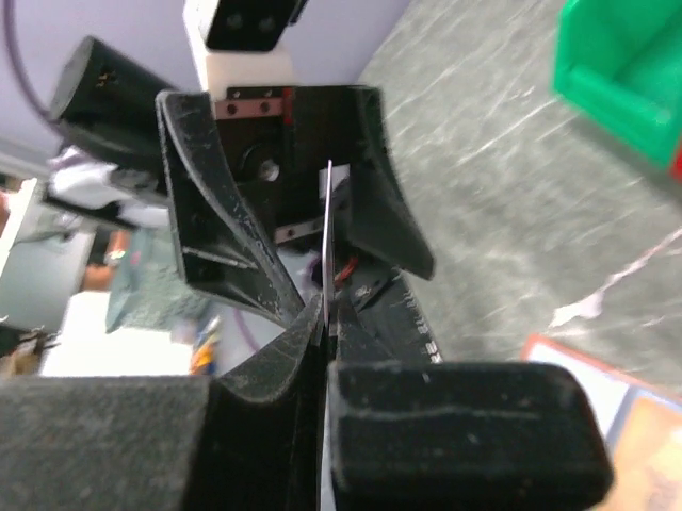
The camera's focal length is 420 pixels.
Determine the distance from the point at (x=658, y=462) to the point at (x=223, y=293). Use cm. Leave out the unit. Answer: 25.8
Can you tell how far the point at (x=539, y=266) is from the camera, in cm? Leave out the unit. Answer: 33.3
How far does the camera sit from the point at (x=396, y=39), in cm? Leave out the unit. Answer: 60.1
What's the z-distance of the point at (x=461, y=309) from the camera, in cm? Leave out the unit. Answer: 38.2
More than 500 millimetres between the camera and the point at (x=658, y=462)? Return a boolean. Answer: False
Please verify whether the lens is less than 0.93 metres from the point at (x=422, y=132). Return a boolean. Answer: True
